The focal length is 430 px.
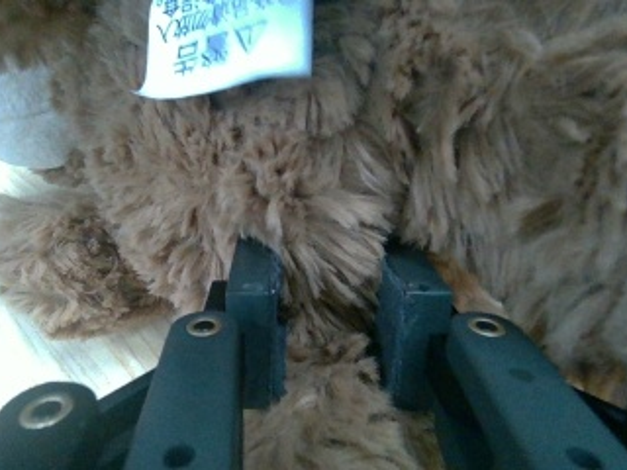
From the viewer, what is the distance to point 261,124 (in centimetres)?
8.5

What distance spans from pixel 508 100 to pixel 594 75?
0.015 metres

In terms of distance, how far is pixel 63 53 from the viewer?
0.123 meters

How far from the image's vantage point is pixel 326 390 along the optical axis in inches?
3.40

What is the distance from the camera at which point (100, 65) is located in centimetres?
10.6

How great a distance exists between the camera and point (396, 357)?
8.1cm

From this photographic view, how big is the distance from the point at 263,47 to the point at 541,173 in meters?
0.066

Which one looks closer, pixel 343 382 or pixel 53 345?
pixel 343 382

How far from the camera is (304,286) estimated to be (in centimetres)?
9.0

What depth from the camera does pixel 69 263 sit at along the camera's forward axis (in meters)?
0.142

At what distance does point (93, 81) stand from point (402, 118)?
83 mm

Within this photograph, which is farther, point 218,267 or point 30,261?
point 30,261

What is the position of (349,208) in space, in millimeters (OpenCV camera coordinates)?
(7, -5, 87)

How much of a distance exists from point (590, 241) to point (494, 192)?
0.022 m

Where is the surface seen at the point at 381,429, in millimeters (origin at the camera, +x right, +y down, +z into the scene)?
(13, 37, 82)

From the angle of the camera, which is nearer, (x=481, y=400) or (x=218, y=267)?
(x=481, y=400)

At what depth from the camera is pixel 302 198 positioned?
8.8cm
